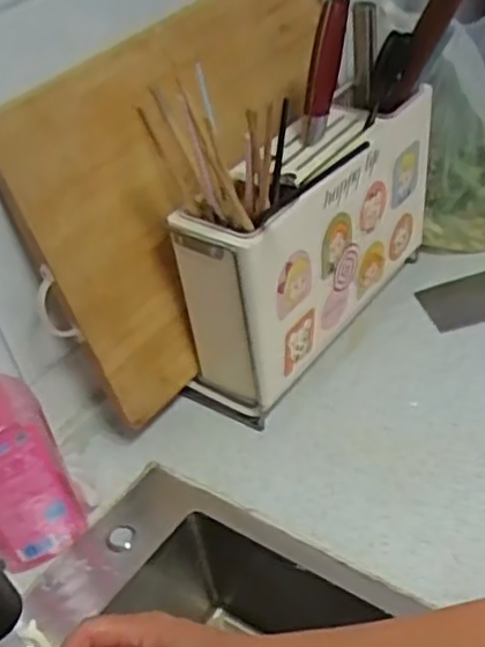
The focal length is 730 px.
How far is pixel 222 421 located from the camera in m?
0.803

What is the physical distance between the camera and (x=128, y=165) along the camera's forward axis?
715 mm

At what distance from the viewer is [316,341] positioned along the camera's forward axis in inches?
31.78

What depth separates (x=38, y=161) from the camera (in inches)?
24.66

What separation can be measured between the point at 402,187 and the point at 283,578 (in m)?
0.457

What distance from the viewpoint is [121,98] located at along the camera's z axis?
2.274ft

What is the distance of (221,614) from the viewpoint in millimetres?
819

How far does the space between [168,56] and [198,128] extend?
0.262 feet

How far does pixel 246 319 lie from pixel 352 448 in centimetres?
18.3

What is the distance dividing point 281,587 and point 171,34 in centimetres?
52.6

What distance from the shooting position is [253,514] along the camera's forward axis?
0.704 meters

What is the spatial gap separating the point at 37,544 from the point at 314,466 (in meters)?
0.282

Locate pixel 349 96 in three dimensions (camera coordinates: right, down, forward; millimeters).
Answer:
(121, -249, 862)

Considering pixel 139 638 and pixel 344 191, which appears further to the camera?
pixel 344 191

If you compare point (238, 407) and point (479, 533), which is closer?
point (479, 533)

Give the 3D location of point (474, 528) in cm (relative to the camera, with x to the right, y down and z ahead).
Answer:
(22.1, 19.5, 66.3)

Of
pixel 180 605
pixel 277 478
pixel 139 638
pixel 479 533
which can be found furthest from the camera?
pixel 180 605

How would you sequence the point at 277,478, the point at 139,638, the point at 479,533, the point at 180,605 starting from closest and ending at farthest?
the point at 139,638, the point at 479,533, the point at 277,478, the point at 180,605

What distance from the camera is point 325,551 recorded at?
2.166 feet

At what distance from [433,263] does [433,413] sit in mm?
277

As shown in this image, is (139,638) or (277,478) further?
(277,478)

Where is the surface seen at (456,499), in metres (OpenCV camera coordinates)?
(0.211, 0.173, 0.690)

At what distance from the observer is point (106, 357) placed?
0.699m
